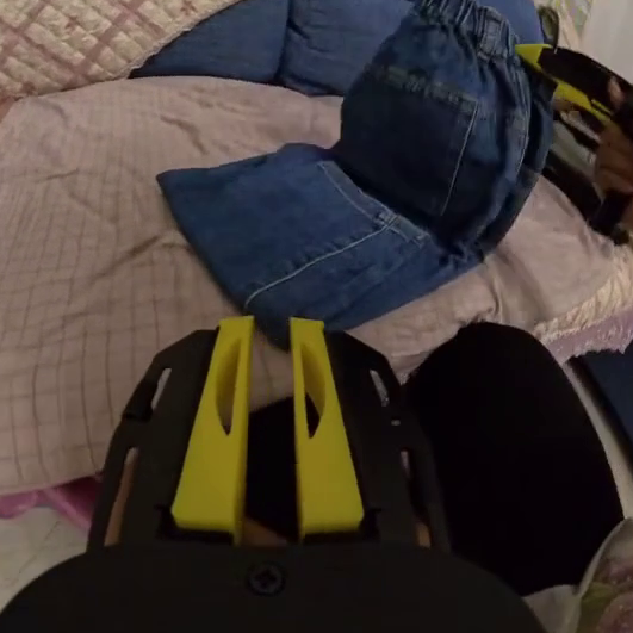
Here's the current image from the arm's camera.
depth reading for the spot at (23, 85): 84.3 centimetres.
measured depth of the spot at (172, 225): 66.6 centimetres.
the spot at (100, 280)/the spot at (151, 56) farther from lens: The spot at (151, 56).
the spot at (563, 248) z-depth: 124.7 centimetres.
